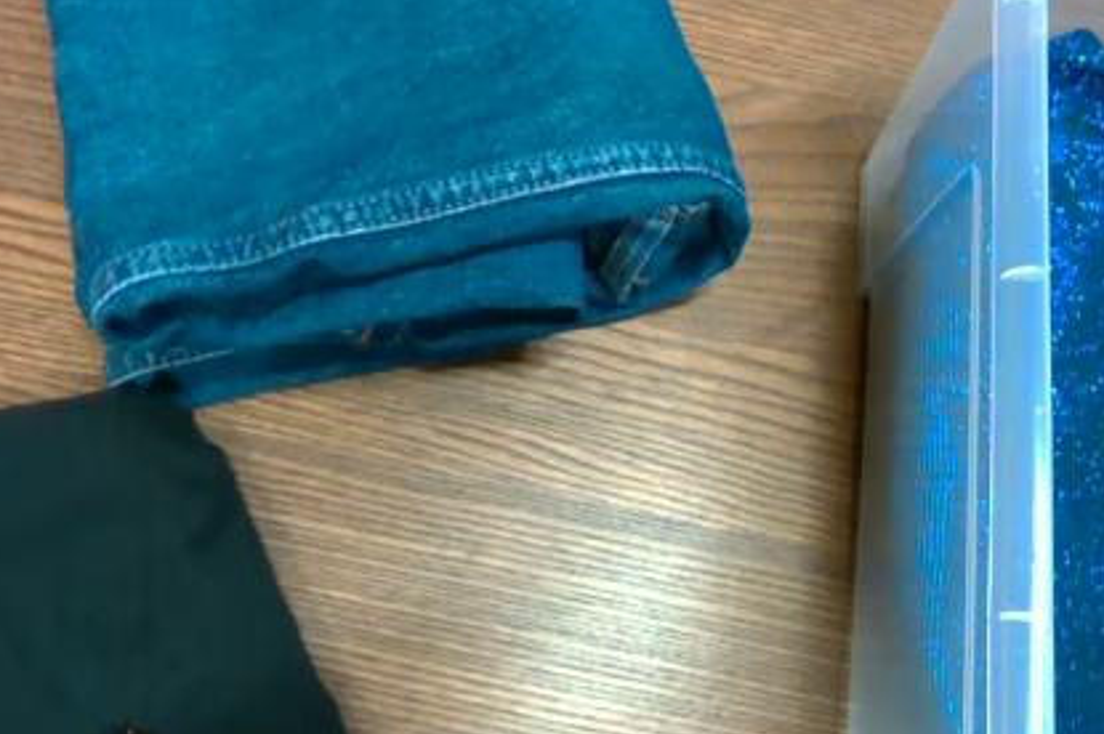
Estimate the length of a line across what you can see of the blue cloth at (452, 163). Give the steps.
Physical size: about 20.1 cm
Edges: (70, 202), (724, 136)
Size in the image = sqrt((724 - 70)^2 + (202 - 136)^2) = 657 px
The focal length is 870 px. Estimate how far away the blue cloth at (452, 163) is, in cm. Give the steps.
Distance from the camera = focal length * physical size / size in the image = 870 * 20.1 / 657 = 26.6 cm
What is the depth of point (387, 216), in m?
0.25
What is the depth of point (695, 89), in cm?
28.0
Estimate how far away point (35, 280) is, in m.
0.31
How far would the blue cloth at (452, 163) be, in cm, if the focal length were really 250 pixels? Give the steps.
Distance from the camera = focal length * physical size / size in the image = 250 * 20.1 / 657 = 7.6 cm
